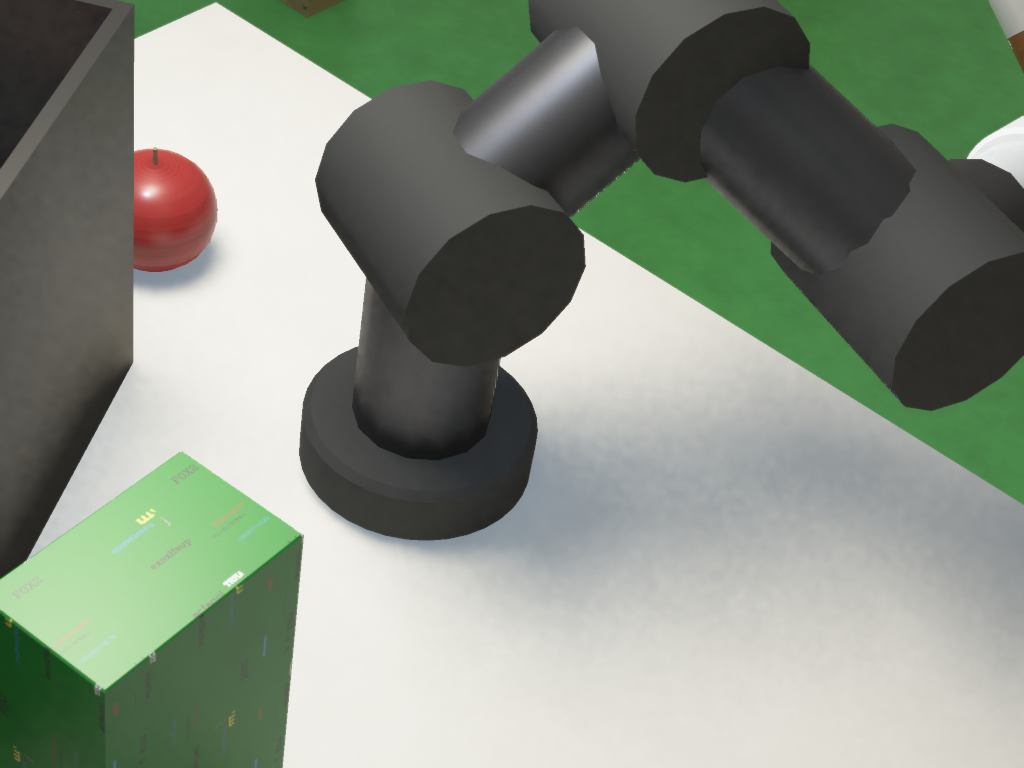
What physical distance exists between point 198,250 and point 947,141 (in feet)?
6.24

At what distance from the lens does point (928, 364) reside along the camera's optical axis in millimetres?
854

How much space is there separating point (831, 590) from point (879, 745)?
0.10m

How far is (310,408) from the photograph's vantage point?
3.148ft

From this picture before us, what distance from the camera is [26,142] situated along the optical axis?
2.573ft

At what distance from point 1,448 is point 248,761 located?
0.583 ft

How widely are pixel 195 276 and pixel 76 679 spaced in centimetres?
45.0

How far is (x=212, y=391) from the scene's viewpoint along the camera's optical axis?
1.01m

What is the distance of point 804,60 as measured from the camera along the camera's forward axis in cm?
85.4

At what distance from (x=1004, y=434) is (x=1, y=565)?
165.9 centimetres

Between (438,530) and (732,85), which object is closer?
(732,85)

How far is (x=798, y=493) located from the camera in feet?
3.32

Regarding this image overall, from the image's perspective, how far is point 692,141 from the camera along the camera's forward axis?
855 millimetres

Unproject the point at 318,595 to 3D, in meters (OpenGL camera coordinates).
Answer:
(-0.092, -0.101, -0.917)

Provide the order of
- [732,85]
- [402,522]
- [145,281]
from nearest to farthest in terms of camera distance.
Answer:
[732,85] → [402,522] → [145,281]

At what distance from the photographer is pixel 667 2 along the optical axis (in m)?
0.82

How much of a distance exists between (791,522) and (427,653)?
0.705 ft

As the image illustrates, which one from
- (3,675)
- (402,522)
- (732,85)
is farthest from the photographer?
(402,522)

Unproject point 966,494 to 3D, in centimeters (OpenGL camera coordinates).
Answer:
(24.3, -5.9, -102.9)

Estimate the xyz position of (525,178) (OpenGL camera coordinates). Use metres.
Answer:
(0.006, 0.091, -0.851)

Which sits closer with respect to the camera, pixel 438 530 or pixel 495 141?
pixel 495 141

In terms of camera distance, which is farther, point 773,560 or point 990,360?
point 773,560

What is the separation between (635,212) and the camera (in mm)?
2537
